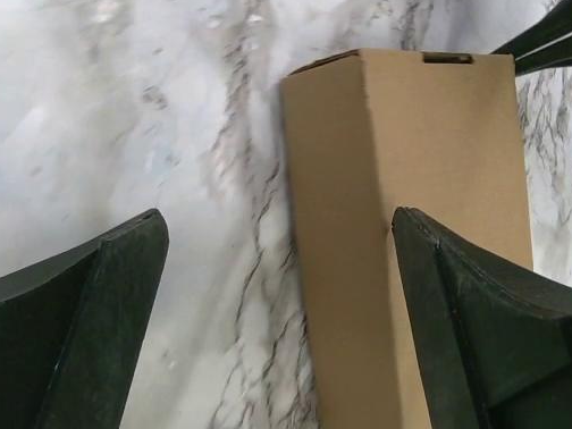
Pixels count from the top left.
Q: find the forward offset of the cardboard at (392,128) from the fingertips along the gripper's axis
I need it in cm. Number only.
A: 3.0
Q: Would you need to slide right to line up with the cardboard at (392,128)? True or false?
A: True
